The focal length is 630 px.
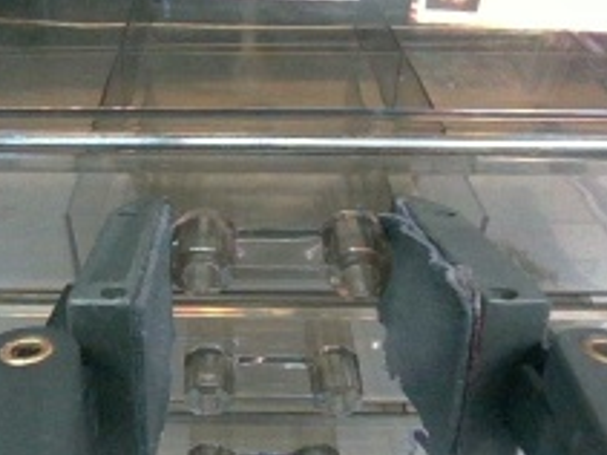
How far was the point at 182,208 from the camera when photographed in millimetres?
91

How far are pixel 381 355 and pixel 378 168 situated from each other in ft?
0.13

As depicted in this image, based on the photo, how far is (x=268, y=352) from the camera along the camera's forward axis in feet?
0.40

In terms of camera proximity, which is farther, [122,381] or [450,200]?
[450,200]

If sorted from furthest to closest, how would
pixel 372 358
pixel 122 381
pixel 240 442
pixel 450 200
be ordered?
pixel 240 442 > pixel 372 358 > pixel 450 200 > pixel 122 381

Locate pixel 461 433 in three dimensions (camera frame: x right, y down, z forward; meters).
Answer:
(0.020, 0.026, 0.082)

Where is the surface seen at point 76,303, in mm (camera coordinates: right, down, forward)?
(-26, 9, 70)

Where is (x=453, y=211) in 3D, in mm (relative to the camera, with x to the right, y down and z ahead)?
(21, -2, 93)

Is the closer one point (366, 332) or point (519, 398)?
point (519, 398)

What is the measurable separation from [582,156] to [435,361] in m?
0.04

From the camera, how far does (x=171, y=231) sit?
88 mm

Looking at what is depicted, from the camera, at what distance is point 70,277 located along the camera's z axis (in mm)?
95

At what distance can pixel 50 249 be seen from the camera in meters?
0.09

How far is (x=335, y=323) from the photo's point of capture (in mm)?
110

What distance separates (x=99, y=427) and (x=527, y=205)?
0.07m

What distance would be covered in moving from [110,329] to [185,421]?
0.08m

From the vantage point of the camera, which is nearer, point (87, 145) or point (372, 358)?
point (87, 145)

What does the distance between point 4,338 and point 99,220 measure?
26 millimetres

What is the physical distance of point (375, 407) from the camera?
0.14 m

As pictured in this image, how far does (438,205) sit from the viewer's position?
95 mm

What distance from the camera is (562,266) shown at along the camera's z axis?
105 millimetres

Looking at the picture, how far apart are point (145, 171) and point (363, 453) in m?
0.10

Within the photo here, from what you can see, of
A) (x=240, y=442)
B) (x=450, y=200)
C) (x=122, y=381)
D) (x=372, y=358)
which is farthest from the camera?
(x=240, y=442)
